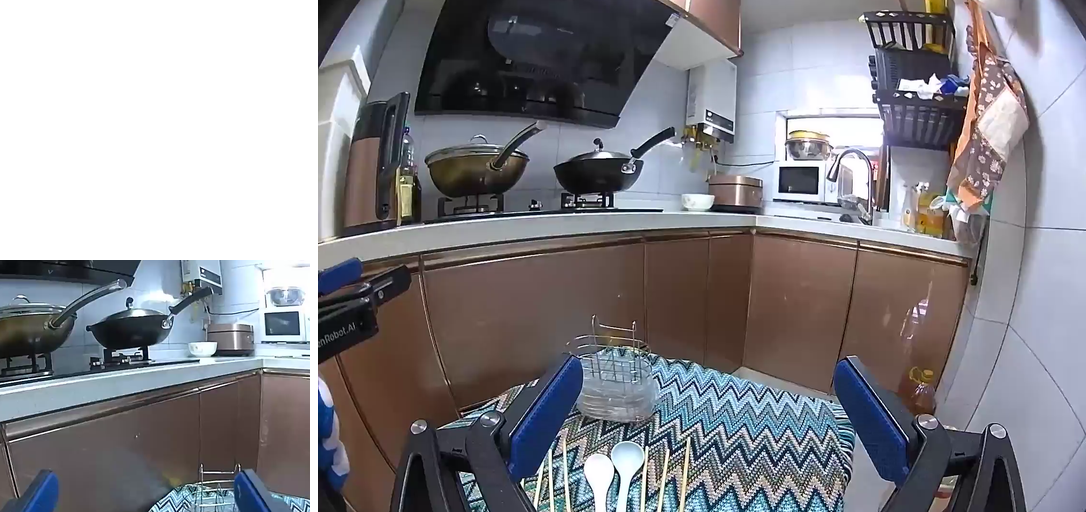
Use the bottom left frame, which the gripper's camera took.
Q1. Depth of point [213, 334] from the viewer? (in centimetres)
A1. 165.0 centimetres.

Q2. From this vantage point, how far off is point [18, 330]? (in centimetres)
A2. 54.3 centimetres.

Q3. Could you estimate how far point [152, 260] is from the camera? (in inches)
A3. 56.0 inches.

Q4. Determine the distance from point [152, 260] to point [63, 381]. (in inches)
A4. 49.1 inches.

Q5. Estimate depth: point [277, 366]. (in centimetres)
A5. 115.5 centimetres.

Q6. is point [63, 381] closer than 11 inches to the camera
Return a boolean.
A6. False

